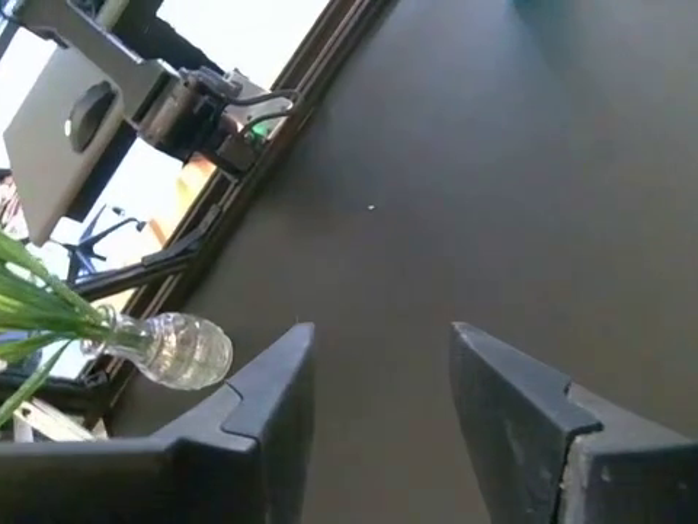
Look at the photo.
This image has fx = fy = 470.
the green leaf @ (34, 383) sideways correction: 23.9 centimeters left
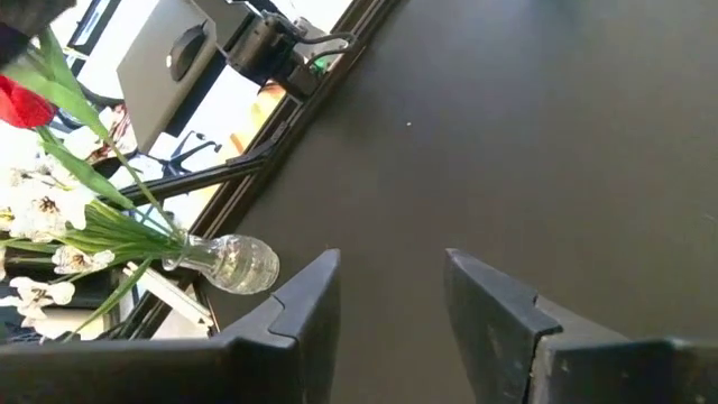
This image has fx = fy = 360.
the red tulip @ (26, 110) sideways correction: 29.0 centimeters left
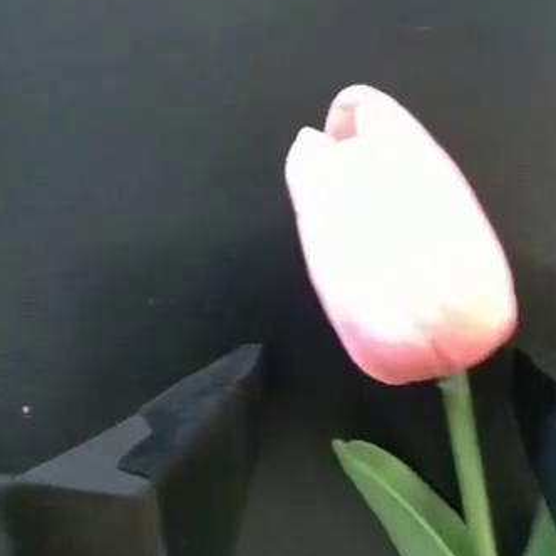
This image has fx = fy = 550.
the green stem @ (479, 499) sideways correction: 1.5 centimeters right
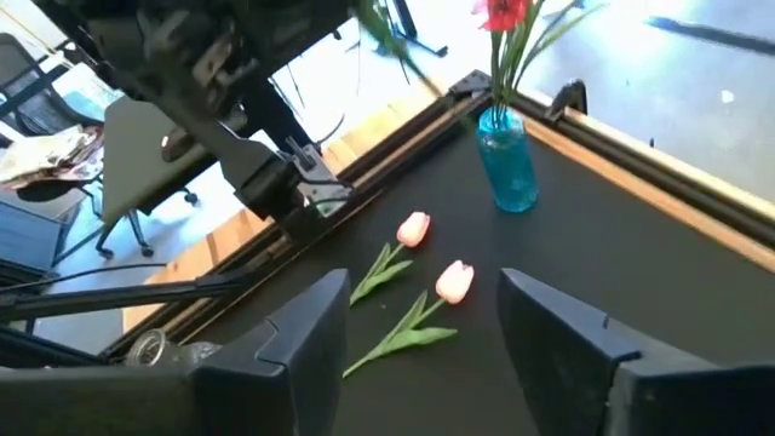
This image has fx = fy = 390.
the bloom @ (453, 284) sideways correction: 5.3 centimeters right
